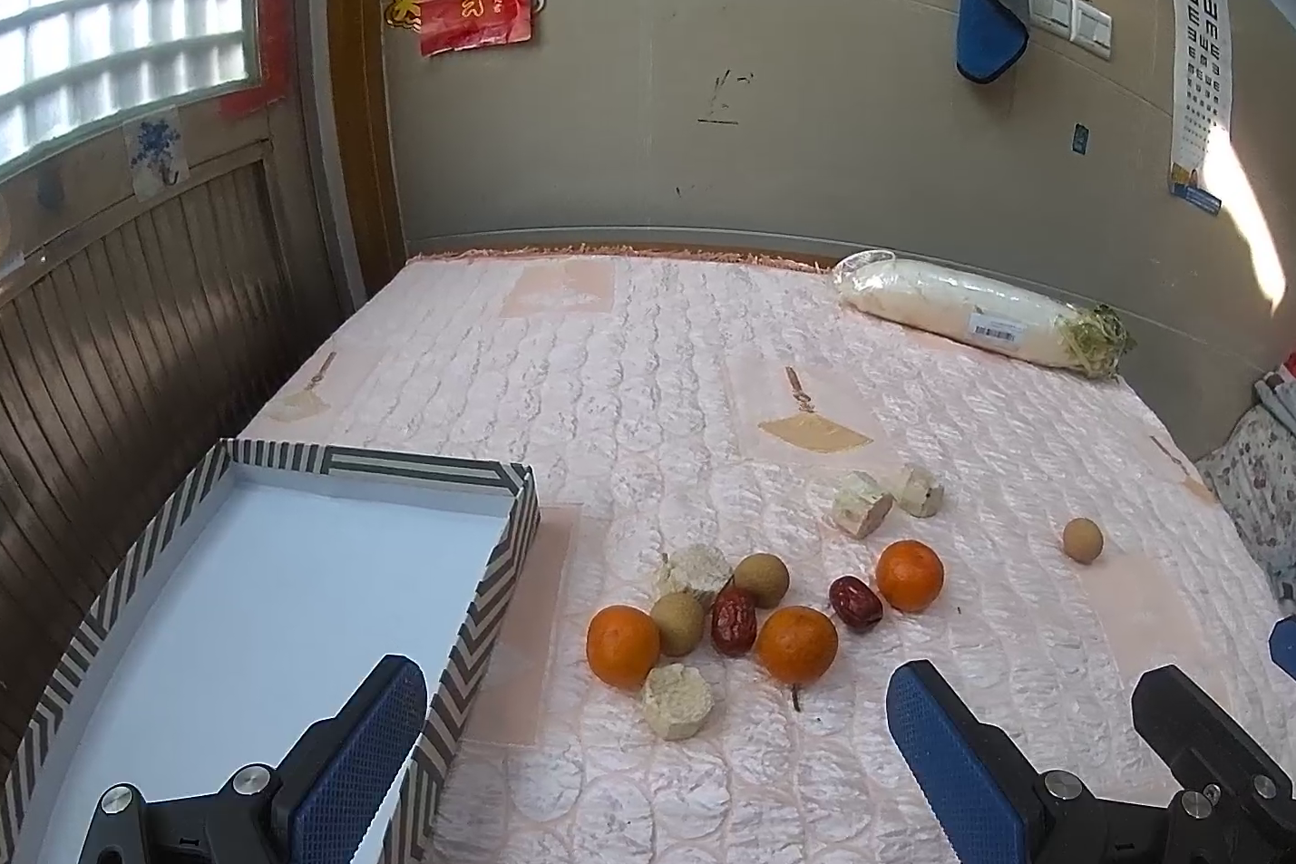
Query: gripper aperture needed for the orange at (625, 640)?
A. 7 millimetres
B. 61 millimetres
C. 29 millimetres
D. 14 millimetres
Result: C
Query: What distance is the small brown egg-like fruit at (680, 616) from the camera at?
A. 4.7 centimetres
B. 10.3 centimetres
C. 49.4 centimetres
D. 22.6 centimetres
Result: D
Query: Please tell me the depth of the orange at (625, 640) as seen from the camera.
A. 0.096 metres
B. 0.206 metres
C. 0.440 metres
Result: B
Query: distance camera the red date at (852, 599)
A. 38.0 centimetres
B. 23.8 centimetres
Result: B
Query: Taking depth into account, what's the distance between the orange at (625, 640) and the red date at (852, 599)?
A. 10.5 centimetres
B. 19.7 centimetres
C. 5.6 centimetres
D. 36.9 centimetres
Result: A
